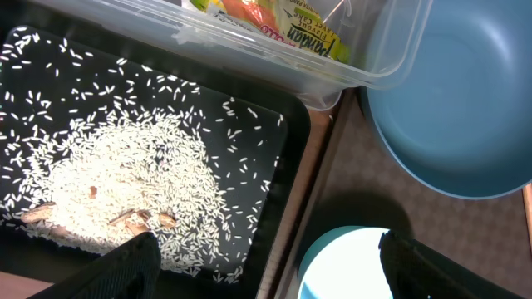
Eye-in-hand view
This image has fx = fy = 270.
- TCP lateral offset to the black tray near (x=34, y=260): left by 18.7 cm
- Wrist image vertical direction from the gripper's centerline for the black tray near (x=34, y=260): down
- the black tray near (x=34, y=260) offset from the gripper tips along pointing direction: 8.3 cm
